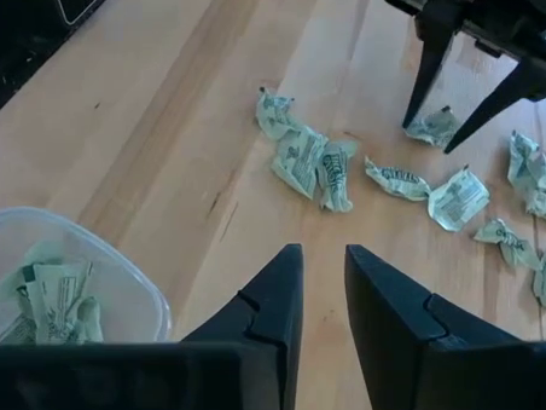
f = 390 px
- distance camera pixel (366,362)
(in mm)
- 88 millimeters
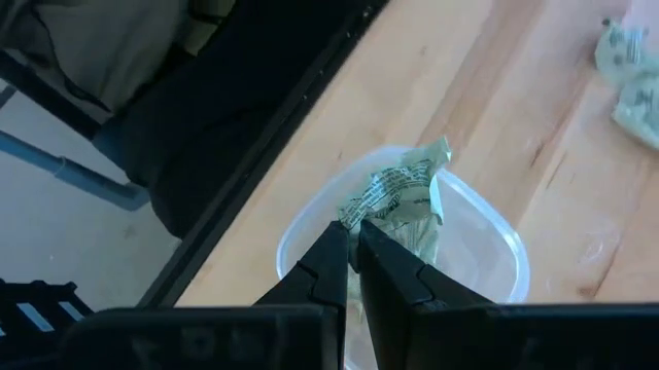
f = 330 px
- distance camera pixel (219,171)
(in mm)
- 430 millimeters
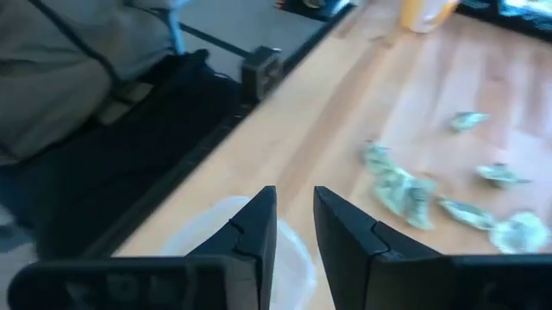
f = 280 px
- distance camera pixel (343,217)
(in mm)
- 80 millimeters
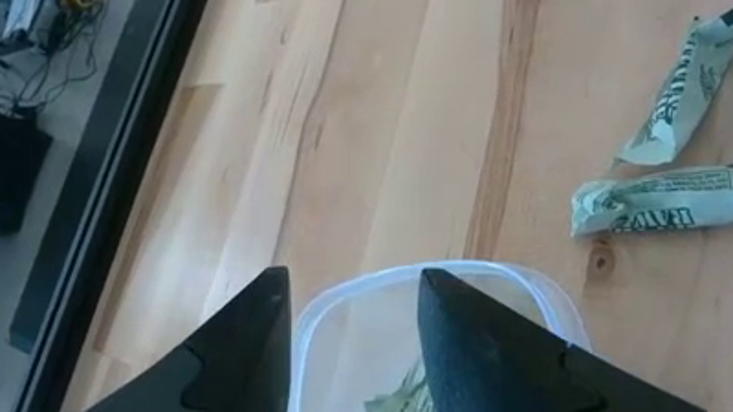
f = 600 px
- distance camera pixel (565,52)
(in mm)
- 231 millimeters
